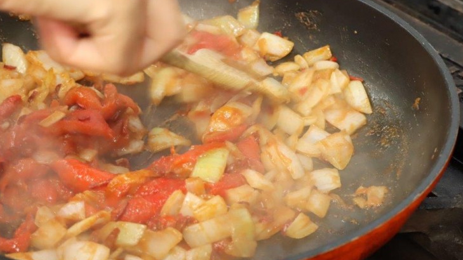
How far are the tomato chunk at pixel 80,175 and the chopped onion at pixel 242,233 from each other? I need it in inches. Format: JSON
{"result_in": 3.6}
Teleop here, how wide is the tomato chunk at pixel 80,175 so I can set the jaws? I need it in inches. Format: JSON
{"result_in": 0.6}
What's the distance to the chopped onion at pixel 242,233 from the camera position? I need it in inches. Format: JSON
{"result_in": 18.7}
